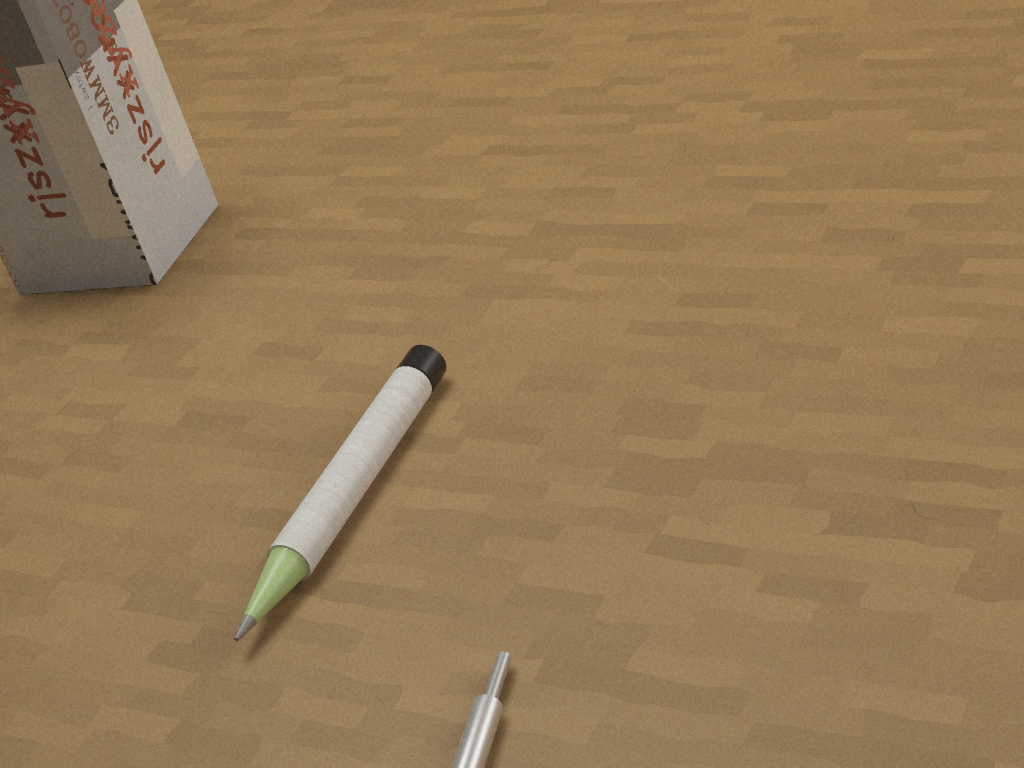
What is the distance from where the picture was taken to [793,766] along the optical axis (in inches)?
15.40

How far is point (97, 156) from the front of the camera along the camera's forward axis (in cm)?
64.5

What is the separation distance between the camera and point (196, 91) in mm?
845

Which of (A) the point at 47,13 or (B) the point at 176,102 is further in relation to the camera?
(B) the point at 176,102

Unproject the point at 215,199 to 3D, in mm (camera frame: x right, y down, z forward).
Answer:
(-129, -80, 723)

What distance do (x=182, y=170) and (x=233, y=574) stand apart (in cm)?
24.9

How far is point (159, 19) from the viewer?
0.952 meters

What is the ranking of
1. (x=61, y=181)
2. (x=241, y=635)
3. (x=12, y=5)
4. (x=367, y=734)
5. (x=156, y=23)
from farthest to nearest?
(x=156, y=23), (x=61, y=181), (x=12, y=5), (x=241, y=635), (x=367, y=734)

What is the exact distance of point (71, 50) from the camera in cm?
62.9

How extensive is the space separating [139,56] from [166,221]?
6.7 centimetres

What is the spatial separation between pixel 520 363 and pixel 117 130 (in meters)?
0.206

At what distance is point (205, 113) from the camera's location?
2.682ft

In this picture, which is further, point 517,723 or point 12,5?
point 12,5

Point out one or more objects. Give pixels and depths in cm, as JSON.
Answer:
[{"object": "plug", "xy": [483, 719], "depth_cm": 41.9}]

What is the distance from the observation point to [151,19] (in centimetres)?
95.6

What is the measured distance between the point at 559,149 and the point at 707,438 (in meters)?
0.221

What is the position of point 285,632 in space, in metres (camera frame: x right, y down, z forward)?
(-0.065, 0.072, 0.478)

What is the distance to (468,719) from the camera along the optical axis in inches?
16.56
